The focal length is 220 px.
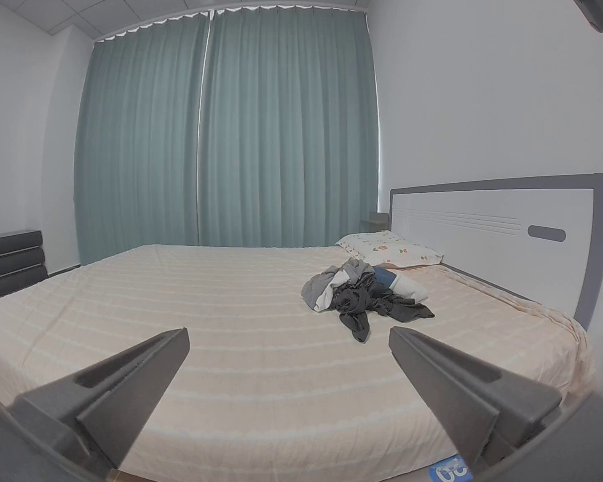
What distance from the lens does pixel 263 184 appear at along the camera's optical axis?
1.915 m

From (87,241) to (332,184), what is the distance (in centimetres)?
282.2

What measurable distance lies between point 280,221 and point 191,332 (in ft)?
5.002

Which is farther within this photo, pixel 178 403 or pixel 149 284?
pixel 149 284

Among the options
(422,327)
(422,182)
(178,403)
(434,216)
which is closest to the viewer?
(178,403)

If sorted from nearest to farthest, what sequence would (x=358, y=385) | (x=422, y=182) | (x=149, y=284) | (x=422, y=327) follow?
(x=358, y=385) → (x=422, y=327) → (x=149, y=284) → (x=422, y=182)

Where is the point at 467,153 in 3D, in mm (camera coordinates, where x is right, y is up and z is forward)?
(818, 411, 868)

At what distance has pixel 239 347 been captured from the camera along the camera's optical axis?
0.493 meters

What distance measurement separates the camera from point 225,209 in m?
1.929

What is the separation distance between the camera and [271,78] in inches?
67.93

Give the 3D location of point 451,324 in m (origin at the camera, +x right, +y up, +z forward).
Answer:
(0.447, -0.253, 0.561)

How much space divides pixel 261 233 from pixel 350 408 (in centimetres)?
176.5

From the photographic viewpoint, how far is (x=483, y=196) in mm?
789

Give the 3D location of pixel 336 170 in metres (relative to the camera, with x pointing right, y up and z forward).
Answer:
(0.328, 0.647, 1.951)

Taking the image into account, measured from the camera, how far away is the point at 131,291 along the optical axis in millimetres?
710

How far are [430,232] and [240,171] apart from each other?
159.6cm

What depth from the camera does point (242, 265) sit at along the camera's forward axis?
46.07 inches

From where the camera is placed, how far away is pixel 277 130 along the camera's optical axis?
183.0 cm

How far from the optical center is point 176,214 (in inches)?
74.43

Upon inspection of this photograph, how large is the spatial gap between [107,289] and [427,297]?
126.1cm

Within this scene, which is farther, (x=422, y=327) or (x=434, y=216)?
(x=434, y=216)

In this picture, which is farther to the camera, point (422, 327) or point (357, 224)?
point (357, 224)

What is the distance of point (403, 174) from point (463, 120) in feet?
2.217
